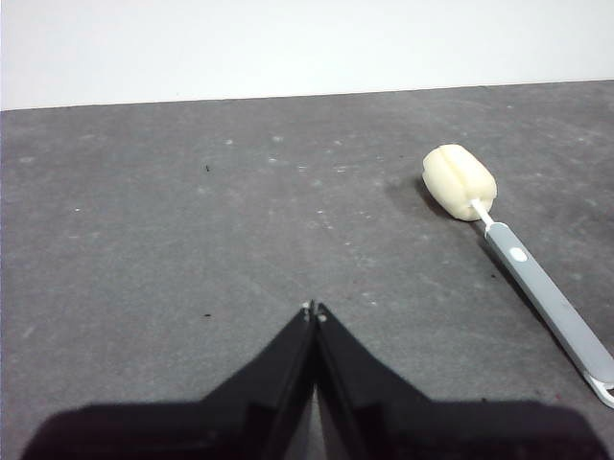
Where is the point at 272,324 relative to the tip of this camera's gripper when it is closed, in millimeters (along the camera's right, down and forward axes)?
(-28, 37, 162)

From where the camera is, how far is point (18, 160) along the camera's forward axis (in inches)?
20.07

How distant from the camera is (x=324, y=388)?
0.342 ft

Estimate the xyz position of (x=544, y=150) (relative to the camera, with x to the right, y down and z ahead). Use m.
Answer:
(0.294, -0.102, 0.559)

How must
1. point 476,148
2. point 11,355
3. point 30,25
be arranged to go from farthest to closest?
point 30,25, point 476,148, point 11,355

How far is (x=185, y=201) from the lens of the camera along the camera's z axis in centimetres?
43.4

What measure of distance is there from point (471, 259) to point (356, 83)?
1.600 ft

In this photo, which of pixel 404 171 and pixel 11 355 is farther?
pixel 404 171

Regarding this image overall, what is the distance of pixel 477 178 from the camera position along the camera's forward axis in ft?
1.31

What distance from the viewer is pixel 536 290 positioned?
30.6 centimetres

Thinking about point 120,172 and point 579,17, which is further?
point 579,17

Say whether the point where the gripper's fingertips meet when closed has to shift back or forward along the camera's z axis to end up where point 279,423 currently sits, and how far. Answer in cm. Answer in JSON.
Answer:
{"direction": "back", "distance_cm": 5.4}

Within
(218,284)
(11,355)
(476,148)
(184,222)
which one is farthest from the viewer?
(476,148)

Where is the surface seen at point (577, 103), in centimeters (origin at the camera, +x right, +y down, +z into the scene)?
(43.8, -21.4, 73.1)

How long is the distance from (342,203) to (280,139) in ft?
0.60

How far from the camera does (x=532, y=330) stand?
293mm

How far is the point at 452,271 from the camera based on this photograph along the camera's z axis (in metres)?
0.34

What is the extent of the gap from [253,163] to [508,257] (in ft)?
0.99

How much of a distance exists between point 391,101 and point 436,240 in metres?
0.41

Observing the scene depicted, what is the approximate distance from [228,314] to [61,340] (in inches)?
4.16

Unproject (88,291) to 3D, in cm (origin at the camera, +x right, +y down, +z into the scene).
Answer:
(-16.5, 4.5, 32.1)

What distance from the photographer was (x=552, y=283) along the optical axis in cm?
30.9

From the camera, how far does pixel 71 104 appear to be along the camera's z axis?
2.230ft

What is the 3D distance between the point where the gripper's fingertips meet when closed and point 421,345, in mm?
169

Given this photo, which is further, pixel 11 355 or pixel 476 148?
pixel 476 148

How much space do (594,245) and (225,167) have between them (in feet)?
1.23

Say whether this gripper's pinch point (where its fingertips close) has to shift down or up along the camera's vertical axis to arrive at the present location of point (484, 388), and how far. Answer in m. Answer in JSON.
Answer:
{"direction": "down", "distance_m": 0.064}
